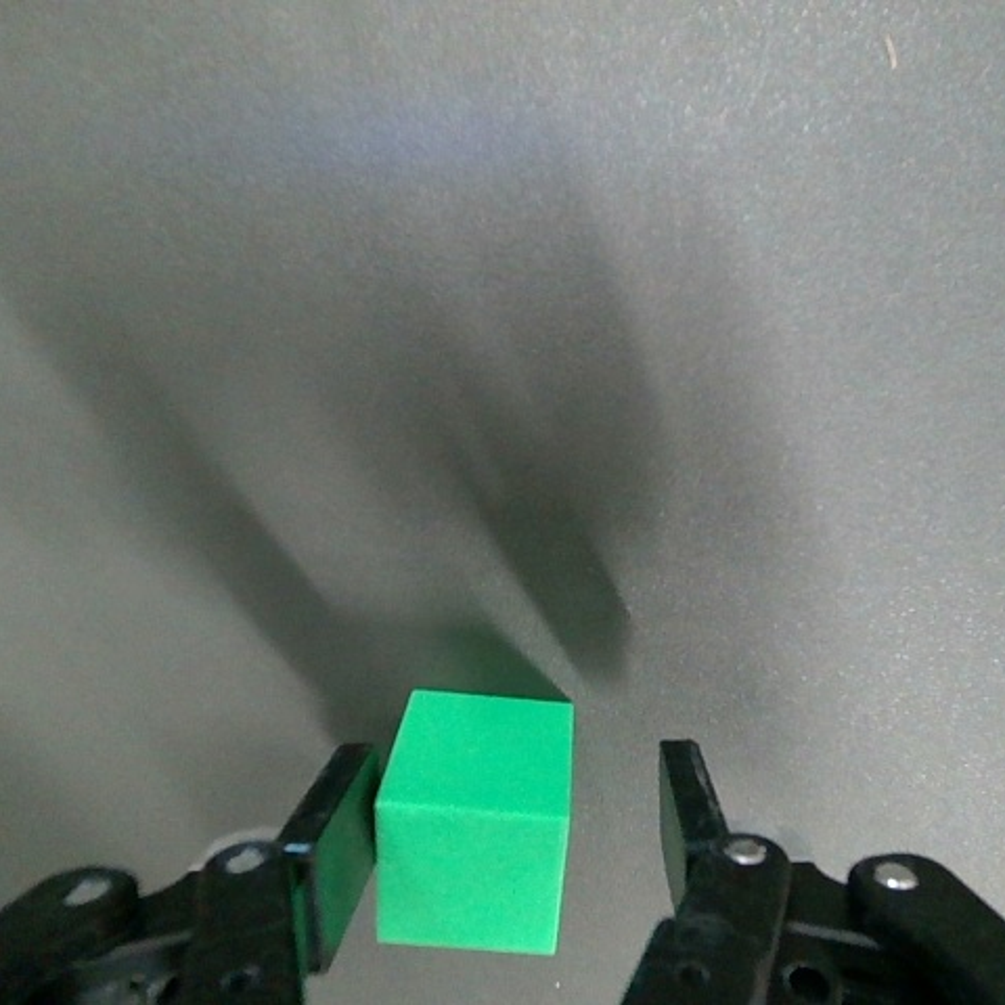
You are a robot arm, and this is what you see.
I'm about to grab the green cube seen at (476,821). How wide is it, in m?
The green cube seen at (476,821): about 0.034 m.
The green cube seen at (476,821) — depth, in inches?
Depth: 5.7 in.
